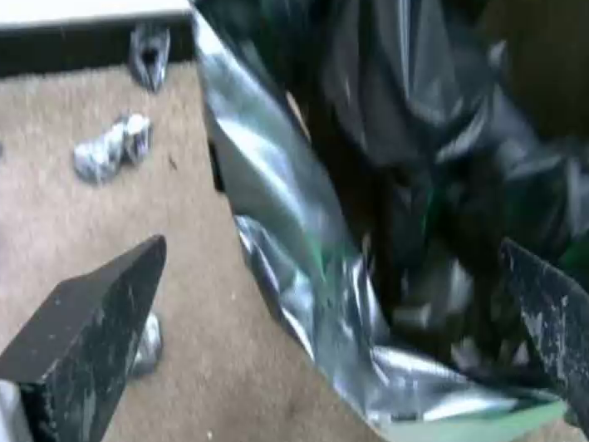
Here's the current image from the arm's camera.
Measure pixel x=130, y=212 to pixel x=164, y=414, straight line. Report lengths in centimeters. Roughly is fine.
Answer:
18 cm
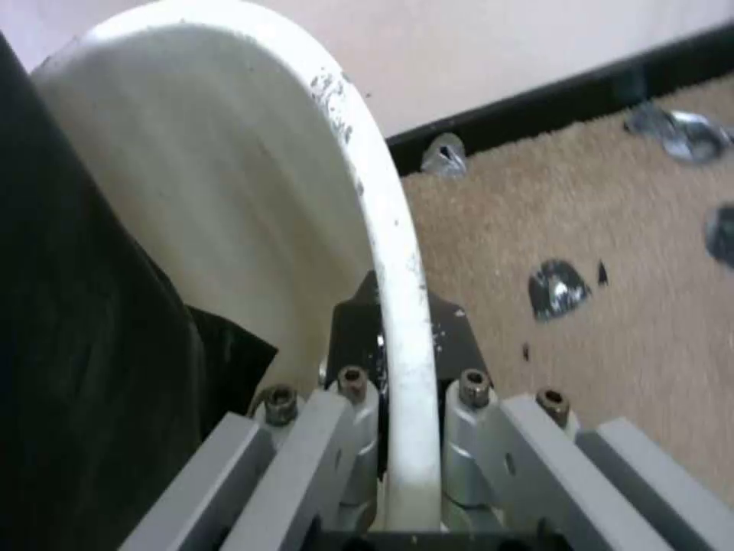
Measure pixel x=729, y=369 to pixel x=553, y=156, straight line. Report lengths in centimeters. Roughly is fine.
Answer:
24 cm
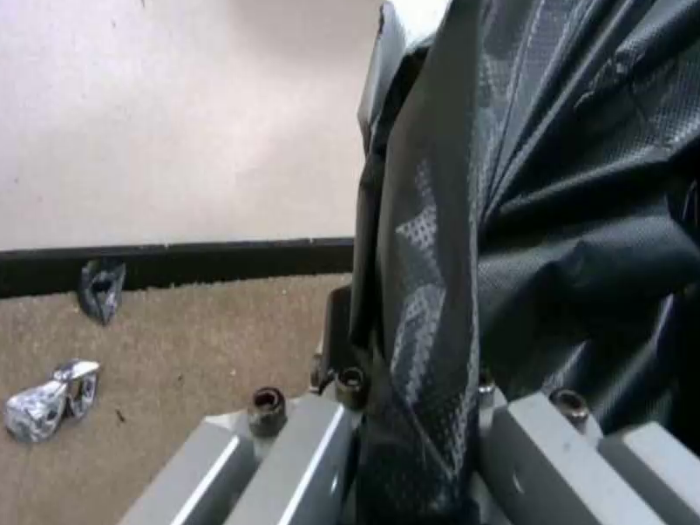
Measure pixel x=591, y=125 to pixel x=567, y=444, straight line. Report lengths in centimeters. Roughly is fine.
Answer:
9 cm
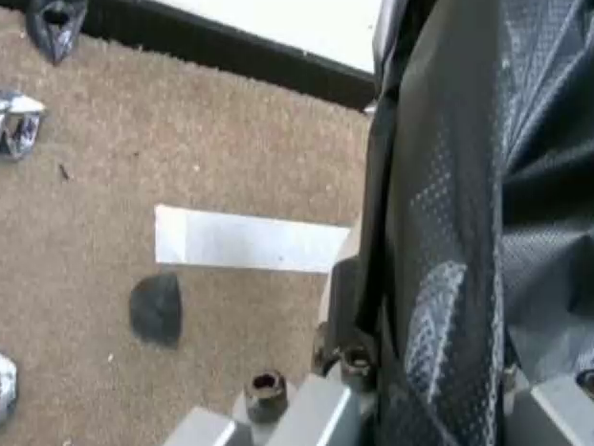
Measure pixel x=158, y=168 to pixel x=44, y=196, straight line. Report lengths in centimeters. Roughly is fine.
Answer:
11 cm
